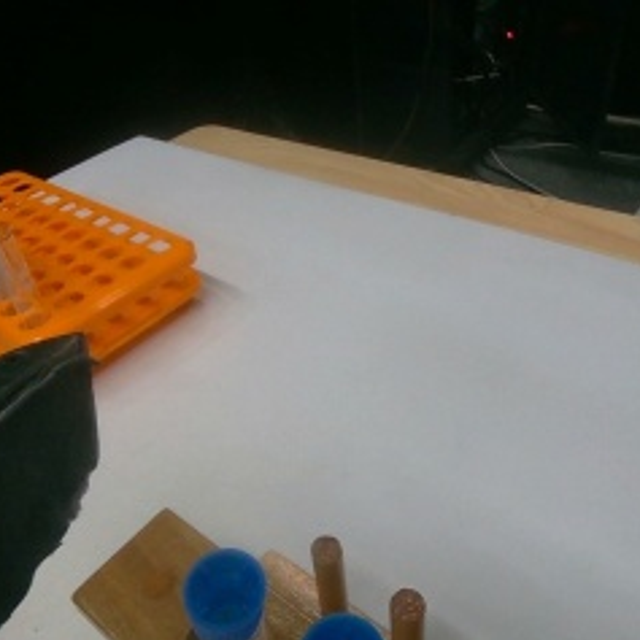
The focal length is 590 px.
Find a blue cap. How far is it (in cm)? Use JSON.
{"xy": [225, 584], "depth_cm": 11.7}
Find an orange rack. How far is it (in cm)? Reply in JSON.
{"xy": [109, 263], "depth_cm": 36.9}
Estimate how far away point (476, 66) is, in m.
1.81
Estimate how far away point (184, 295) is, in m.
0.39
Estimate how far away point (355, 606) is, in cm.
23.2
